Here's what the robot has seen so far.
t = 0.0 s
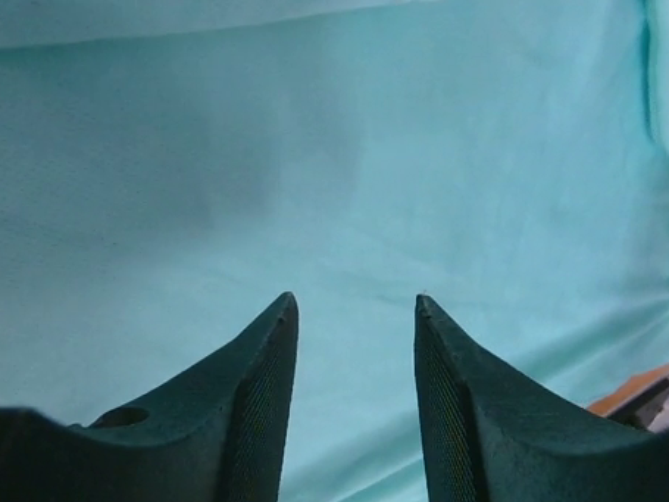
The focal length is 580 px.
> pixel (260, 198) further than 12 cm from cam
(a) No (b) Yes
b
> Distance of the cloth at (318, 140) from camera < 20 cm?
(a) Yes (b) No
a
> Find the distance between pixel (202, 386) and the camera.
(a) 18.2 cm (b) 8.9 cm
b
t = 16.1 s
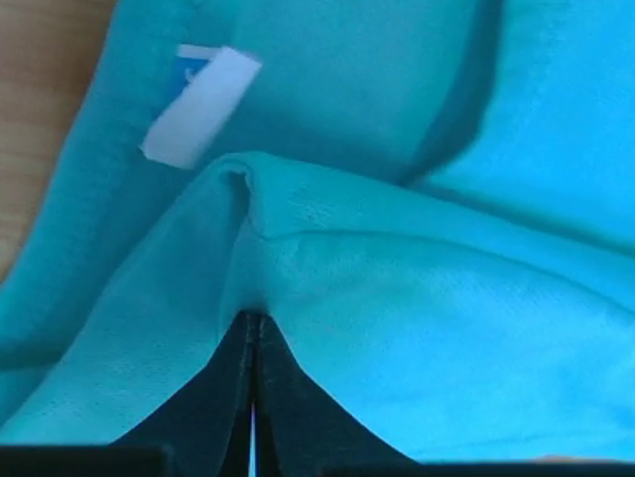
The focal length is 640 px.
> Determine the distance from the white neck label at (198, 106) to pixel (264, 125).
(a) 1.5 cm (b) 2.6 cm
a
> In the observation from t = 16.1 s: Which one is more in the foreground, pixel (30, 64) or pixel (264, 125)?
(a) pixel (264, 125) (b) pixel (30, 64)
b
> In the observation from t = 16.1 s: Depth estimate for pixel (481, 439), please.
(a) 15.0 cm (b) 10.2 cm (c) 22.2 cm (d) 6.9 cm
c
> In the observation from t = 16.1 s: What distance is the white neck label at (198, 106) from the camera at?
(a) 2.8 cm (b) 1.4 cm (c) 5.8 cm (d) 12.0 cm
d
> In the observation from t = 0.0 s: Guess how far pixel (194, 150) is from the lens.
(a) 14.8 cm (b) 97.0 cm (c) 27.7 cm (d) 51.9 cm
a
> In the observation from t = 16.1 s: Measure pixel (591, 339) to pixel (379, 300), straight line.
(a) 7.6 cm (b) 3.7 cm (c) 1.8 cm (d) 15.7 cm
a
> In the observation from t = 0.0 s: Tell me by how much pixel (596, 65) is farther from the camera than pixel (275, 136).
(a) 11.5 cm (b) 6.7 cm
b
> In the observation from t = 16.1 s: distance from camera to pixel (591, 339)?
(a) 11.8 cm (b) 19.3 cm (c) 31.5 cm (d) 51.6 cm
b
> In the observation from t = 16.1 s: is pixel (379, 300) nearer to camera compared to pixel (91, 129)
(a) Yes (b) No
b
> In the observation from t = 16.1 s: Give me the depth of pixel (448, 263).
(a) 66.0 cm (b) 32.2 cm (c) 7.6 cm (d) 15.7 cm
d
